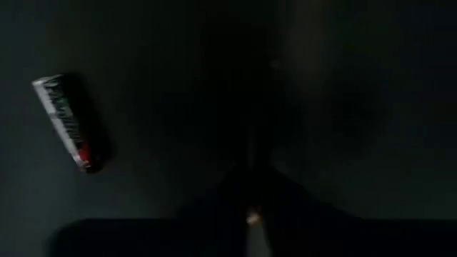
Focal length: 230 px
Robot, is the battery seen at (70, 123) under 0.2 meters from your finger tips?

Yes

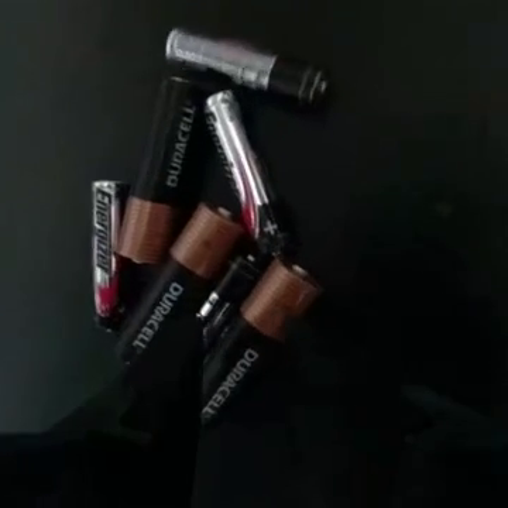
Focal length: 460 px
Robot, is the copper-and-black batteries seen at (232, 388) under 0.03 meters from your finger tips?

Yes

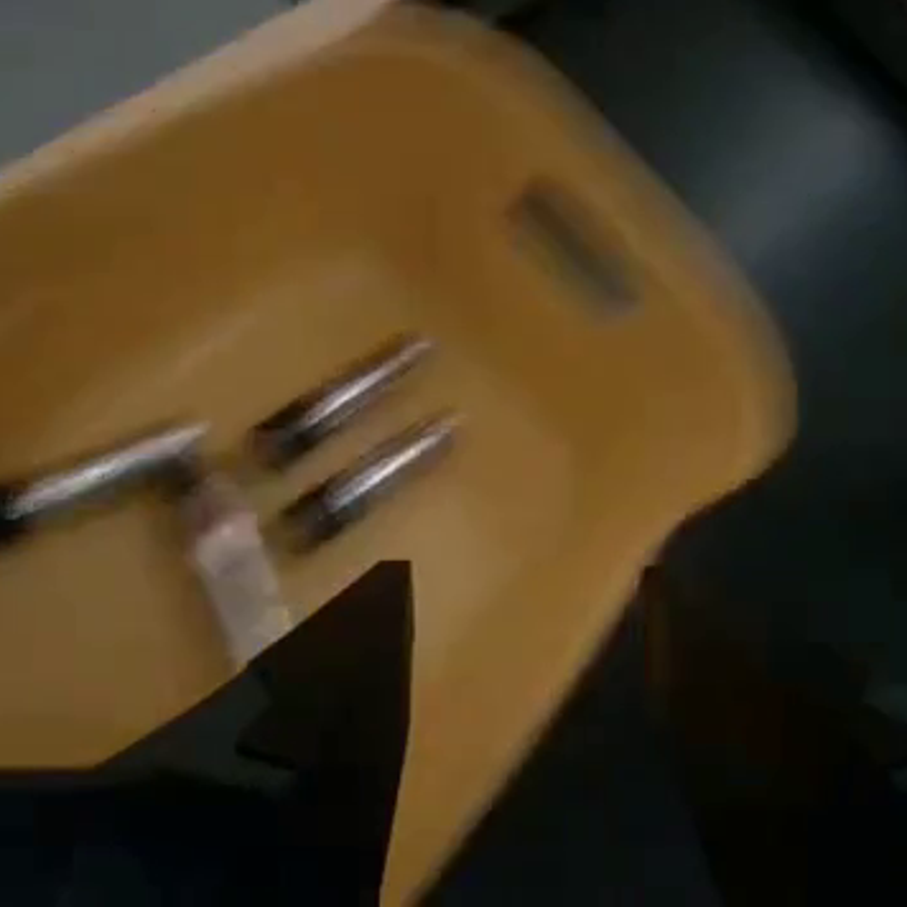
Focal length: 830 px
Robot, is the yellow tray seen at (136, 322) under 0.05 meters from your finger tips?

No

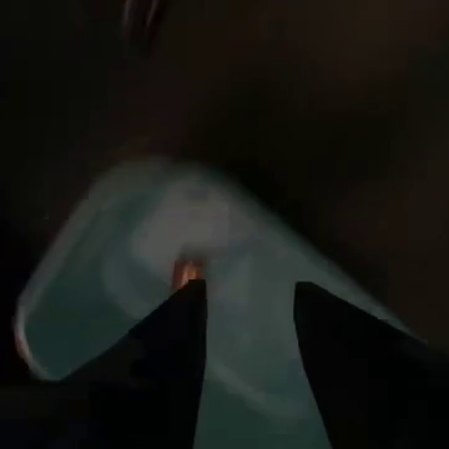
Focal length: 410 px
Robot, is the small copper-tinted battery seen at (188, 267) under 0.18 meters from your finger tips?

Yes

